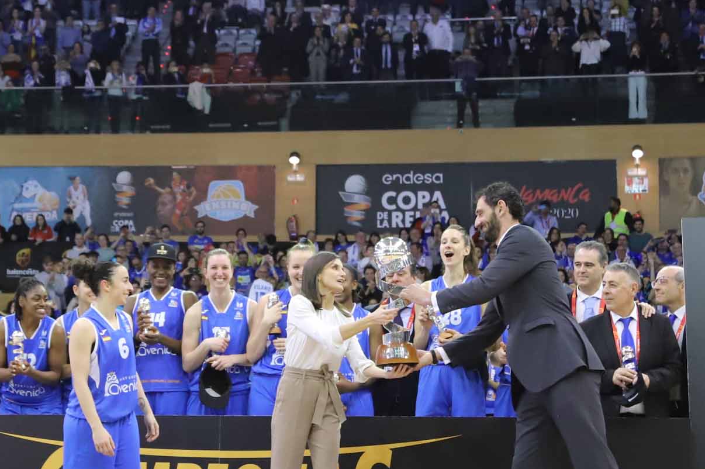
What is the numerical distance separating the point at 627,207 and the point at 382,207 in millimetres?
3837

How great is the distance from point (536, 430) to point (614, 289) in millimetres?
1264

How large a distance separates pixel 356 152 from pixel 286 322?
14.2 metres

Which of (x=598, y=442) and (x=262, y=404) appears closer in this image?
(x=598, y=442)

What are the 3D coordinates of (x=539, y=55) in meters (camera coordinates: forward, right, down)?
(21.88, 2.89, -2.79)

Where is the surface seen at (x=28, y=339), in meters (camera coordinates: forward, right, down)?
(9.11, -2.15, 0.70)

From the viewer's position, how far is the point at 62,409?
29.8 feet

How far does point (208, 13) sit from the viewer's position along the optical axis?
939 inches

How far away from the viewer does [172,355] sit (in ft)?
30.1

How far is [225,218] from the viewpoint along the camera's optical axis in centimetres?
2281

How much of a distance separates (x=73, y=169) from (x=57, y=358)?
47.0 ft

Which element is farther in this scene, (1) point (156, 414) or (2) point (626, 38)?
(2) point (626, 38)

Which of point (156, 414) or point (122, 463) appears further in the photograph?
point (156, 414)

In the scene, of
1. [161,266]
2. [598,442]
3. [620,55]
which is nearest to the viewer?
[598,442]

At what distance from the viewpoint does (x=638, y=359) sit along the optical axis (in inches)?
329

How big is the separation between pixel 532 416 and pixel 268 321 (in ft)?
6.52

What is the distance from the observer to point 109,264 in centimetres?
743

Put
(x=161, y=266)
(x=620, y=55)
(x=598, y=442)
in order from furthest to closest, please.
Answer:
1. (x=620, y=55)
2. (x=161, y=266)
3. (x=598, y=442)

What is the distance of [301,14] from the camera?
23.2 metres

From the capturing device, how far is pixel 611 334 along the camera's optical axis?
8.34 metres

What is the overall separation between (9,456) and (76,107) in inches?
556

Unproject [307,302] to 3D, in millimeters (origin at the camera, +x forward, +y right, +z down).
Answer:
(7650, -249, 374)

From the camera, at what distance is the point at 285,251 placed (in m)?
20.3
